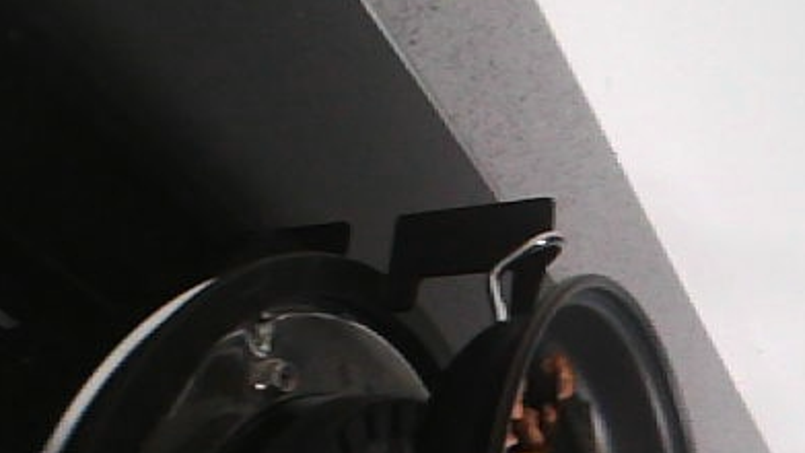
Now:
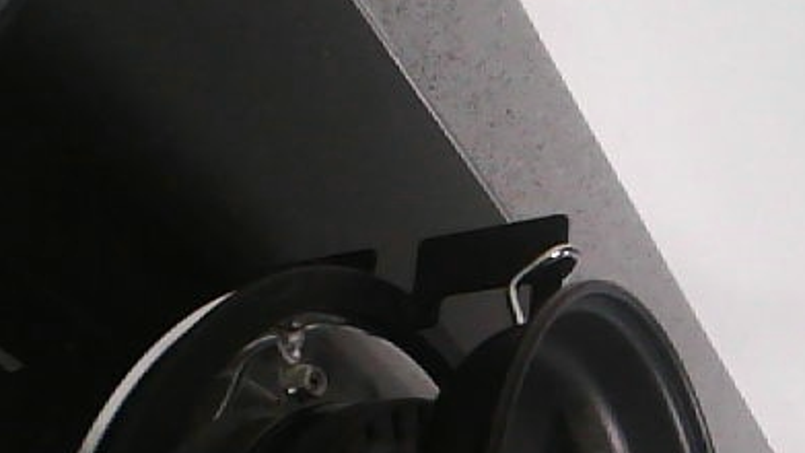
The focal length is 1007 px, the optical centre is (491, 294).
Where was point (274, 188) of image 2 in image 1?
[244, 164]
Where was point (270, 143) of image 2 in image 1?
[240, 115]
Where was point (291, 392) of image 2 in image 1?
[260, 388]
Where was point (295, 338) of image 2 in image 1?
[264, 331]
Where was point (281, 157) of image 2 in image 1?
[251, 130]
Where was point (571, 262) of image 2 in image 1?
[557, 249]
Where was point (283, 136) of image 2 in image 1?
[253, 107]
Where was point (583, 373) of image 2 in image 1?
[565, 366]
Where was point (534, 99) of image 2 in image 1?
[517, 48]
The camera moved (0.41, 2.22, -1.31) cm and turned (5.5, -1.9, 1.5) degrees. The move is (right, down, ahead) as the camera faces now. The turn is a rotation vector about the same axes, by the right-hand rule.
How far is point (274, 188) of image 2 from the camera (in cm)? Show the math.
Match in image 1: (244, 164)
Lens distortion: small
Corrected for the turn = (244, 164) rotated by (-5.5, 1.9, -1.5) degrees = (279, 268)
Parallax in y = 268 − 188 = 80 px
Pixels from centre = 268 − 294 = -26 px
Depth = (focal length × move down − pixels from centre × move ahead) ÷ parallax = (1007 × 2.22 − (-26) × (-1.31)) ÷ 80 = (2235.54 − 34.06) ÷ 80 = 2201.48 ÷ 80 = 27.5 cm
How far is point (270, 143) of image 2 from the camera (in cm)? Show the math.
Match in image 1: (240, 115)
Lens distortion: small
Corrected for the turn = (240, 115) rotated by (-5.5, 1.9, -1.5) degrees = (275, 220)
Parallax in y = 220 − 143 = 77 px
Pixels from centre = 220 − 294 = -74 px
Depth = (focal length × move down − pixels from centre × move ahead) ÷ parallax = (1007 × 2.22 − (-74) × (-1.31)) ÷ 77 = (2235.54 − 96.94) ÷ 77 = 2138.6 ÷ 77 = 27.8 cm
